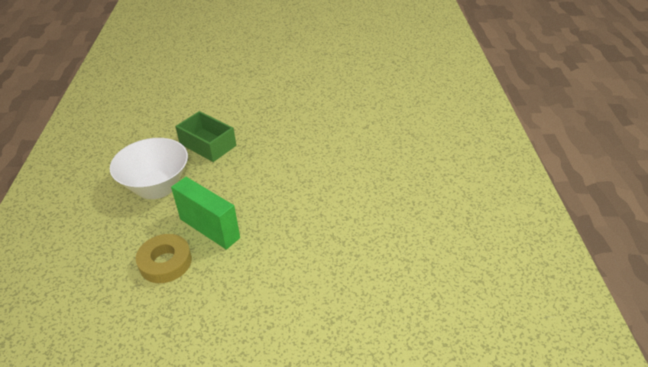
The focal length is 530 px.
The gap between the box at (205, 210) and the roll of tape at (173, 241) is 3.0 cm.
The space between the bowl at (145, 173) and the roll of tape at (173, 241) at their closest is 7.7 cm.
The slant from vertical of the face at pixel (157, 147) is 27 deg.
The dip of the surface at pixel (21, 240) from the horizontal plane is 0 deg.
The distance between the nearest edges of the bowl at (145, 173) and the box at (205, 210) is 3.1 cm.
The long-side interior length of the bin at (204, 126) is 7.6 cm.
